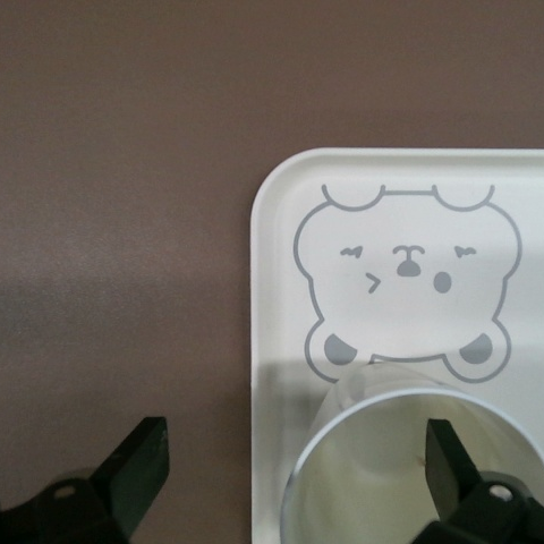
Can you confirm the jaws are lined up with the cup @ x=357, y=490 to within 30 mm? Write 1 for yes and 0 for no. 0
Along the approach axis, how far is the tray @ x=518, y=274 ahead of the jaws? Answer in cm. 4.1 cm
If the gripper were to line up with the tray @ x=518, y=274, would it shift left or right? right
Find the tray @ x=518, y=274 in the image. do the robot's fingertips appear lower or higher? lower
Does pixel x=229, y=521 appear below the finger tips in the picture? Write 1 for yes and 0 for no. 1
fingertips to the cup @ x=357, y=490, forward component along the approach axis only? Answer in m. 0.027 m
